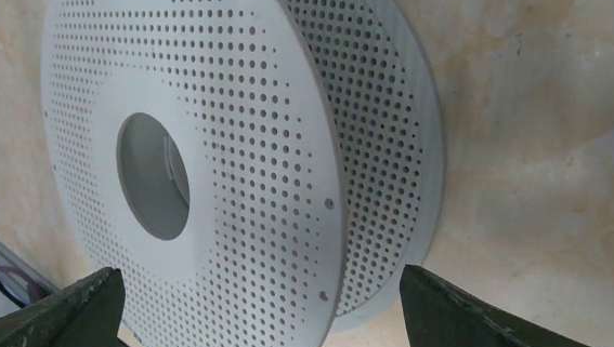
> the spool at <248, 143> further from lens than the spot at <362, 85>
No.
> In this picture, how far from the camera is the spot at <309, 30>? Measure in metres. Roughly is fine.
0.20 metres.
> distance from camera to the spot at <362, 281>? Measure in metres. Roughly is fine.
0.22 metres.
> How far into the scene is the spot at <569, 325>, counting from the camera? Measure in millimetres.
162 millimetres.
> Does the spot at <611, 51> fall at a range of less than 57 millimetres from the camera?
No.
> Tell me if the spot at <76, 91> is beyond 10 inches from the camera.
No.
